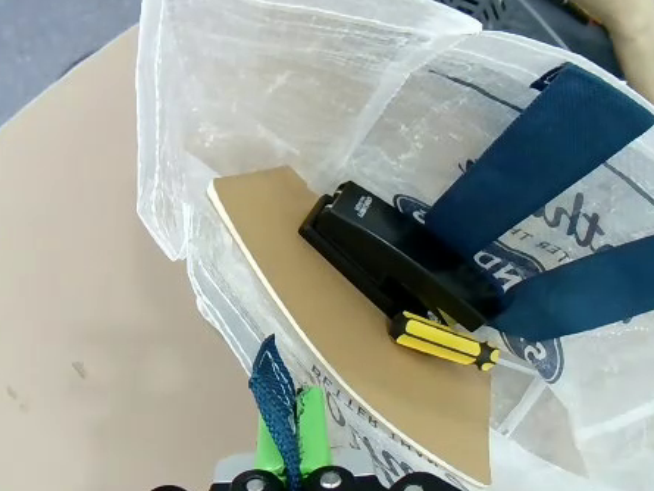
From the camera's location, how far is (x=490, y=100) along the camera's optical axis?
0.183m

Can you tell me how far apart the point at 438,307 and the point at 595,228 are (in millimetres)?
87

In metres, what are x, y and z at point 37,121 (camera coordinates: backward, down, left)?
(-0.356, -0.097, 0.218)

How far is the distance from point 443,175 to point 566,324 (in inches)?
3.91

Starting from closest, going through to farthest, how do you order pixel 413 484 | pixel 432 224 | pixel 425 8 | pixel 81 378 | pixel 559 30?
pixel 413 484 < pixel 425 8 < pixel 432 224 < pixel 81 378 < pixel 559 30

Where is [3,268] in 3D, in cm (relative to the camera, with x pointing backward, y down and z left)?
(-33.7, 1.3, 23.3)

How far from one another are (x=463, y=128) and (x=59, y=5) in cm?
150.0

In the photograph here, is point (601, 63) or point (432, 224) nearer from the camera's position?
point (432, 224)

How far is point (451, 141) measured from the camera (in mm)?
209

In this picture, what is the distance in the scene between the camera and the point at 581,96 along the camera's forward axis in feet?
0.518

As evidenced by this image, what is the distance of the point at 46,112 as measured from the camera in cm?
35.7

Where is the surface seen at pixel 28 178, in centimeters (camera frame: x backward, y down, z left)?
(-34.9, -5.2, 21.9)

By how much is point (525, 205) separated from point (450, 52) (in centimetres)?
7.2

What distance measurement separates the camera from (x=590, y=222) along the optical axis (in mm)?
203

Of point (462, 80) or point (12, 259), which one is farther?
point (12, 259)

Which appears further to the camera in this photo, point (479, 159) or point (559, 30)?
point (559, 30)

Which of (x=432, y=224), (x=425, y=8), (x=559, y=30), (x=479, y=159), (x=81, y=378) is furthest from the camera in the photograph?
(x=559, y=30)

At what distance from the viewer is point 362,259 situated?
243mm

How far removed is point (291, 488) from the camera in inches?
4.23

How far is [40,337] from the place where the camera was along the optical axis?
0.334 m

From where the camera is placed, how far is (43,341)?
0.333 metres

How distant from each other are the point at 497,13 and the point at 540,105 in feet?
0.573

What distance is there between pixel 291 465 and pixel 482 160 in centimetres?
14.0
